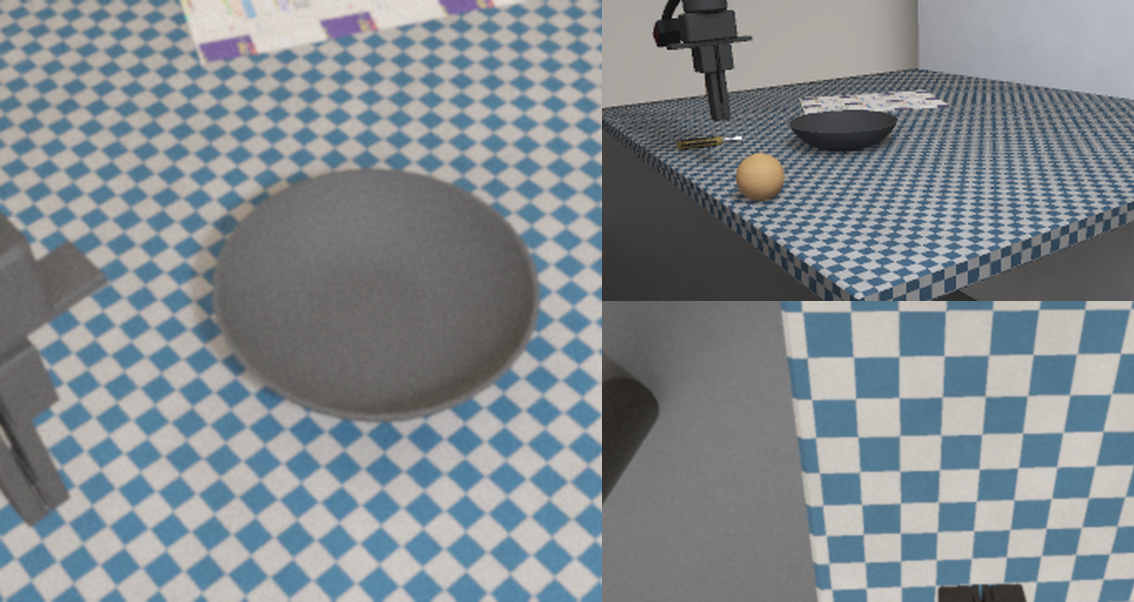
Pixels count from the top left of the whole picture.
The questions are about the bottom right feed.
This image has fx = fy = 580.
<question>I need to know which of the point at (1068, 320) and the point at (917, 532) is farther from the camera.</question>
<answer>The point at (917, 532).</answer>
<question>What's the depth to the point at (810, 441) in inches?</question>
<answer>8.0 in.</answer>
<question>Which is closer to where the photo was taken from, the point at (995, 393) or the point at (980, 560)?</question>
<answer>The point at (995, 393).</answer>
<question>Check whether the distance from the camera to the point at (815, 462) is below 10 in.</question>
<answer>Yes.</answer>
